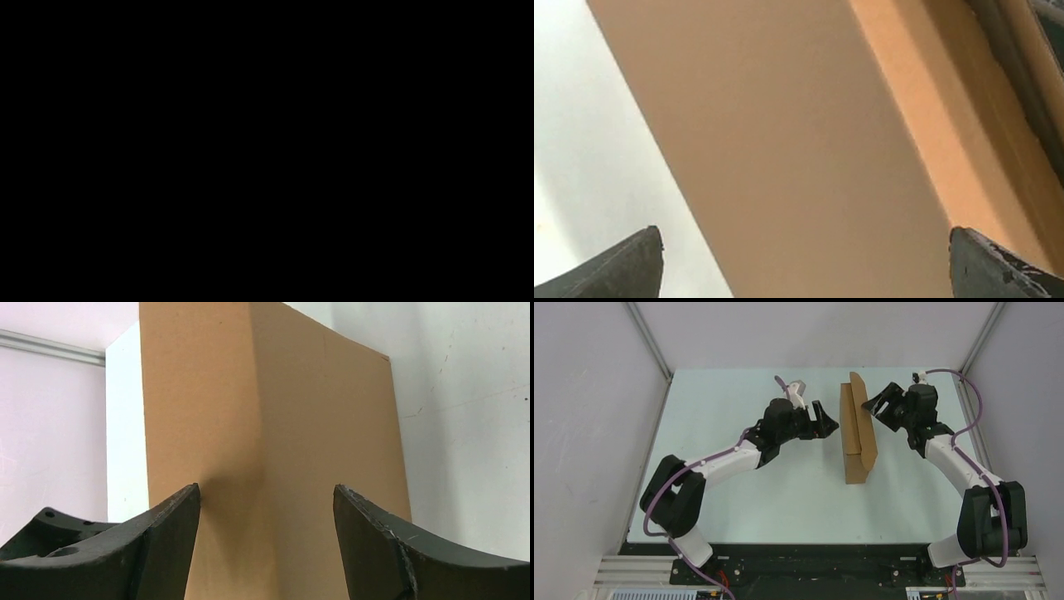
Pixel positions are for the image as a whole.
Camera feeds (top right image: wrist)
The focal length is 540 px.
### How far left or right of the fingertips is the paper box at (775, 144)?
0.011 meters to the left.

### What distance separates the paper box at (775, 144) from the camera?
0.233 meters.

